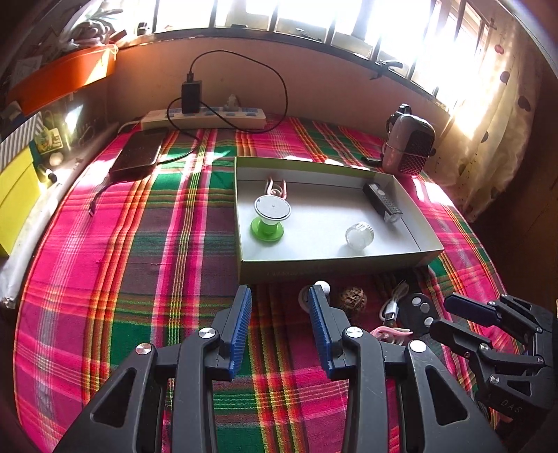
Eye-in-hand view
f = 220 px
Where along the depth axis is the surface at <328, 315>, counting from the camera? 89 mm
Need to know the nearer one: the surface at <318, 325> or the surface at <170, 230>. The surface at <318, 325>
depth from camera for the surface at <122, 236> 178 mm
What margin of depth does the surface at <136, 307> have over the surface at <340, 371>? 76 mm
